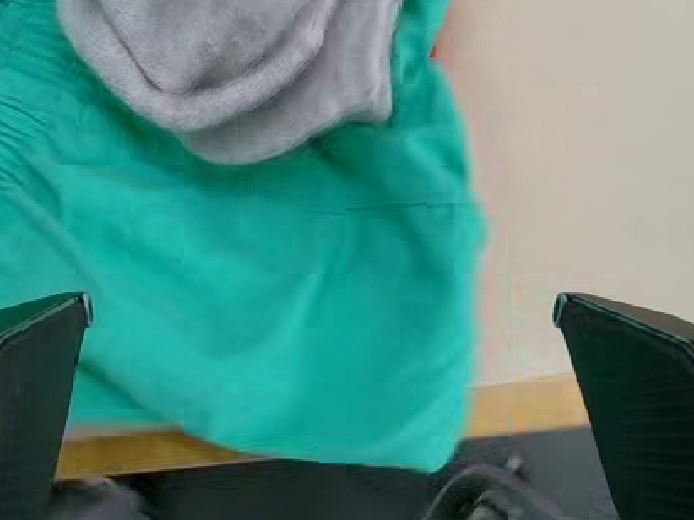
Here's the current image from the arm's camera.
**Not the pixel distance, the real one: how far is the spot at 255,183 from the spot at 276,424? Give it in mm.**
~66mm.

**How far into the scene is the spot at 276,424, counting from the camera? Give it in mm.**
~167mm.

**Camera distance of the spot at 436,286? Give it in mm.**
~174mm.

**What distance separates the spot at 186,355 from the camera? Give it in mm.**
~169mm.

